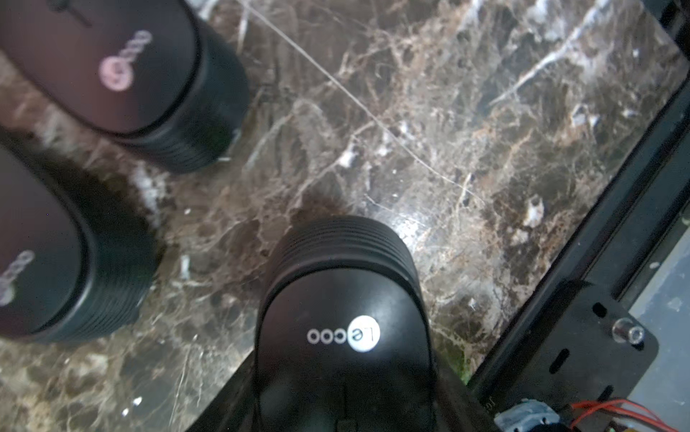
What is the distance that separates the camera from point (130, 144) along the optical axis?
89 millimetres

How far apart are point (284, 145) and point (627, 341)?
201mm

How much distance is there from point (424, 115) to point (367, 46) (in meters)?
0.042

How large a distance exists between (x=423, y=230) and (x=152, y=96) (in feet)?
0.419

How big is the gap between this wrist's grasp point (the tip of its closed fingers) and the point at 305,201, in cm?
6.8

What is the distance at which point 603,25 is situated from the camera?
130mm

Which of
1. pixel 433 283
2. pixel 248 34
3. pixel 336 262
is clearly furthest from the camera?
pixel 433 283

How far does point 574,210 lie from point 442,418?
0.139m

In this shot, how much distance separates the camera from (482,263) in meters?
0.137

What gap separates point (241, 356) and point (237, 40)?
144 millimetres

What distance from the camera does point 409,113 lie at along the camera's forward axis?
123mm

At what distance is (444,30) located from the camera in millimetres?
121

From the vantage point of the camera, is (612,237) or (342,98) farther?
(612,237)

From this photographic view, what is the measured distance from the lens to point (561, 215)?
0.139 meters

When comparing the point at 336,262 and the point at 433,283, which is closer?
the point at 336,262

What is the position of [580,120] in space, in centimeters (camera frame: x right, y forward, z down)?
(13.4, 13.4, -5.3)

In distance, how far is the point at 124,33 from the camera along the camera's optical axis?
0.080m

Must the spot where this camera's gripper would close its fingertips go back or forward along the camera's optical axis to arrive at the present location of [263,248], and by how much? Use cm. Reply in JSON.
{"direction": "forward", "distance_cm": 2.7}

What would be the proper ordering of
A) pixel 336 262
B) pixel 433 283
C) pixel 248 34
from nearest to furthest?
pixel 336 262 < pixel 248 34 < pixel 433 283

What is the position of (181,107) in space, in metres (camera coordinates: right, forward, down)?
(-0.058, 0.087, -0.038)

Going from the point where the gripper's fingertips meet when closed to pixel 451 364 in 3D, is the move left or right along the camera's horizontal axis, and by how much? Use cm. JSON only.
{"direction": "right", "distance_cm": 6.4}

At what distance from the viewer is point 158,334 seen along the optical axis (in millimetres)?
120

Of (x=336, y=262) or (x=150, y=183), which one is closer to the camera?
(x=336, y=262)

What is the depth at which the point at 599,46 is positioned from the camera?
0.131 meters

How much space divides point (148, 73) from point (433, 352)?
0.129 metres

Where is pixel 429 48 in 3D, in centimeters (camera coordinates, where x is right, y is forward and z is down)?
(4.4, 12.1, -8.1)

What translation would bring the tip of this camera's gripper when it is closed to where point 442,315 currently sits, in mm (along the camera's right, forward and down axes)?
(57, 42, -1)
